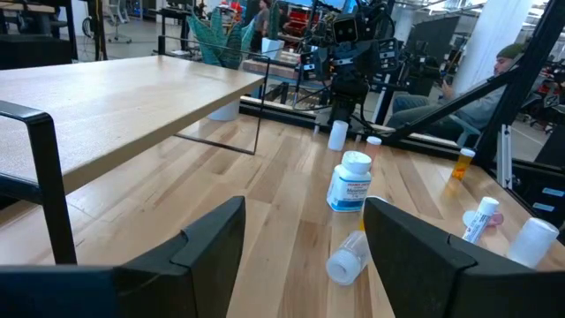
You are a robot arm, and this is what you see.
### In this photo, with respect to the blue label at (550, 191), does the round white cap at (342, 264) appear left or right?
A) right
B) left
B

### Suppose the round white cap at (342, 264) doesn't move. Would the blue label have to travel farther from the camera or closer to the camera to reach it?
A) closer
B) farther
A

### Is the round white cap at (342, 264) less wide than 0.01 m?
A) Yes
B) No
B

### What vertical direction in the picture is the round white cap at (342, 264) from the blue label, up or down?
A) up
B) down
B

